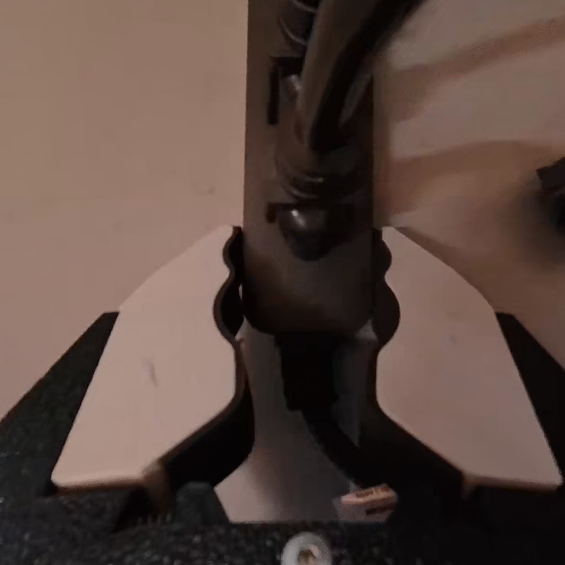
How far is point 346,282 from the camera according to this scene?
0.116m

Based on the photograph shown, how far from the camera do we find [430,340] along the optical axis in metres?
0.083

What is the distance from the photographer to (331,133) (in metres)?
0.078

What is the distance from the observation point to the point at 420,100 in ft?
0.472

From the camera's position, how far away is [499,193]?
13.7cm

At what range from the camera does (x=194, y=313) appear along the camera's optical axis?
93 millimetres

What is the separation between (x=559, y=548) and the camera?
53 mm

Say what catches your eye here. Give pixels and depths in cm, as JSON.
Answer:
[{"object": "black power strip", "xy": [311, 288], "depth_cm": 11.6}]

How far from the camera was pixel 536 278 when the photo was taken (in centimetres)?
13.4

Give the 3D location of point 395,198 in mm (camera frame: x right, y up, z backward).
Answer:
(40, 29, -144)

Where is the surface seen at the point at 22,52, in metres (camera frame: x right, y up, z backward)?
(-0.104, 0.094, -0.176)

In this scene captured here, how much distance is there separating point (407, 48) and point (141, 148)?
0.342ft
